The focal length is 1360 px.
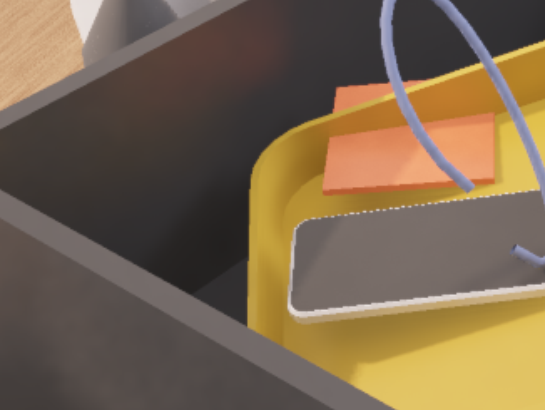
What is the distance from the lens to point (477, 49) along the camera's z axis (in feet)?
2.169

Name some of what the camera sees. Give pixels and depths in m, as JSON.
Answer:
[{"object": "phone", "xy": [432, 256], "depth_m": 0.674}]

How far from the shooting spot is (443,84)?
0.752m

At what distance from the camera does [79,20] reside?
2164 mm

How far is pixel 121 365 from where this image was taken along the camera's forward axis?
58.3 cm

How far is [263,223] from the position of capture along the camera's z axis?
2.423 ft

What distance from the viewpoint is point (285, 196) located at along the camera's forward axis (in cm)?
78.4

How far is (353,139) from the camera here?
2.529 feet

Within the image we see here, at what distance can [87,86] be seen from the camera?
2.273 ft
